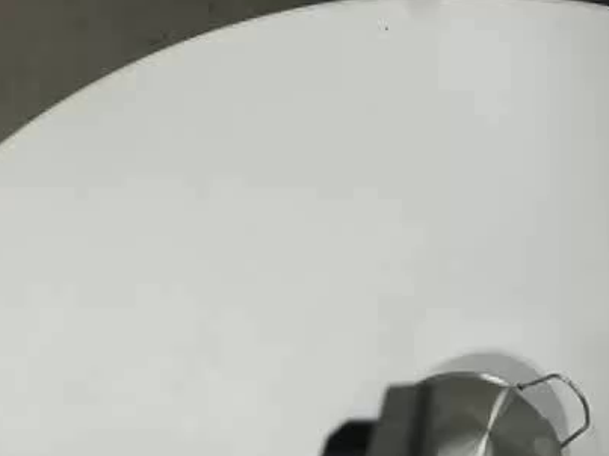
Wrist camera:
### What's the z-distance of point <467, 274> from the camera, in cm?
~59.8 cm

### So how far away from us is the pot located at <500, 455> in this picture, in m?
~0.574 m

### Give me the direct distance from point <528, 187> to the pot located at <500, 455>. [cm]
~14.3 cm

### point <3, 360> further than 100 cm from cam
No

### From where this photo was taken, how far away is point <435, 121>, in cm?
~59.7 cm

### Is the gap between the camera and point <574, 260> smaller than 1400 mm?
Yes

